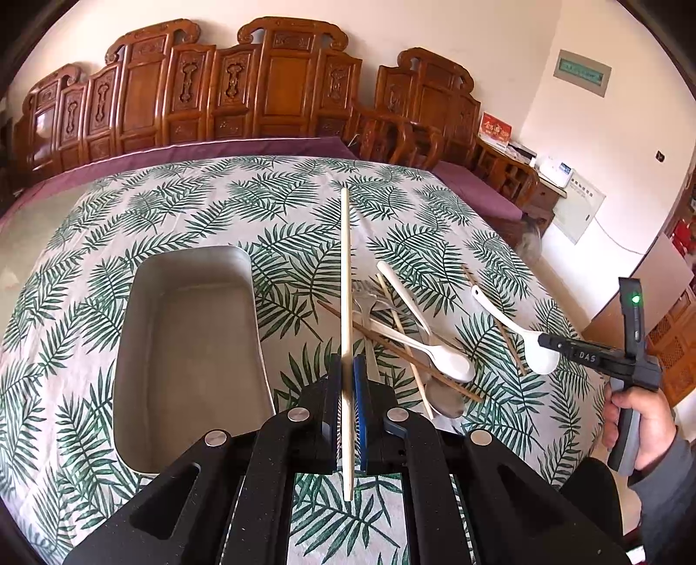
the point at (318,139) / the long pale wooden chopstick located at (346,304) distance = 46.8 in
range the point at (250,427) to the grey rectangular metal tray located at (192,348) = 3.7 in
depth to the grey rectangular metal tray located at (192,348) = 8.7 in
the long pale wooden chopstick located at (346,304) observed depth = 5.4 in
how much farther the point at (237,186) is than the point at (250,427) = 10.0 in
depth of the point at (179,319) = 9.3 in
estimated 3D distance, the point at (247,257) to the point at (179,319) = 3.9 in
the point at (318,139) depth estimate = 42.3 in
